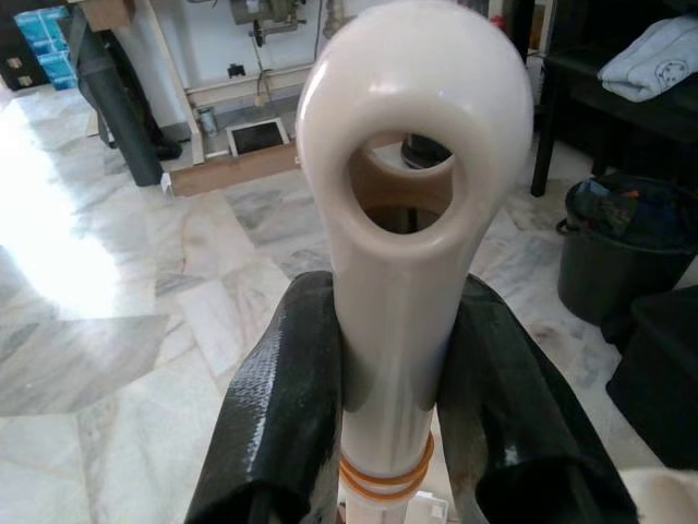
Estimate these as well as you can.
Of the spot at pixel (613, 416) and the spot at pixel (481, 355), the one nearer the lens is the spot at pixel (481, 355).
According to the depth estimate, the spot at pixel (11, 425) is 40 inches from the camera.
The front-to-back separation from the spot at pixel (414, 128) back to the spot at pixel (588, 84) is 40 inches.
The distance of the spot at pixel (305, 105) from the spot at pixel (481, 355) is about 2 inches.
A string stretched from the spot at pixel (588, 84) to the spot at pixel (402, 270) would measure 49 inches.
